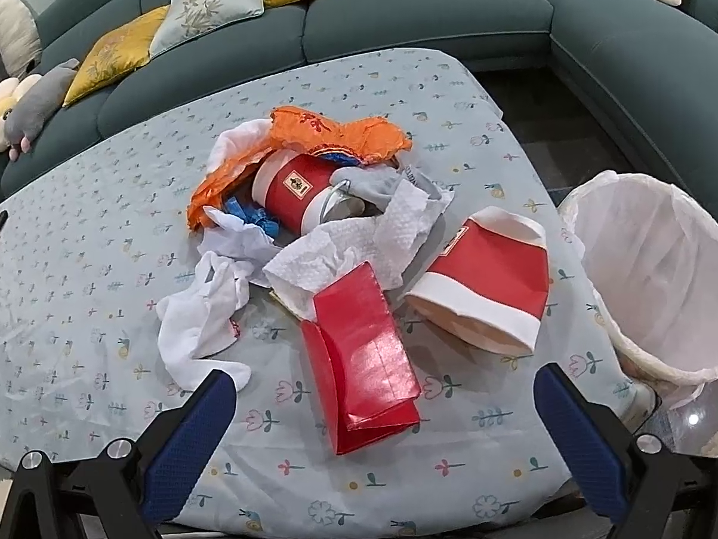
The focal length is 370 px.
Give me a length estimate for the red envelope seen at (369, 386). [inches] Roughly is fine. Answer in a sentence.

The true length of the red envelope seen at (369, 386), not its pixel size, is 4in.

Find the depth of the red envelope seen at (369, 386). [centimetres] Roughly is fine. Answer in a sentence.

From the viewpoint of this photo, the red envelope seen at (369, 386) is 18cm away.

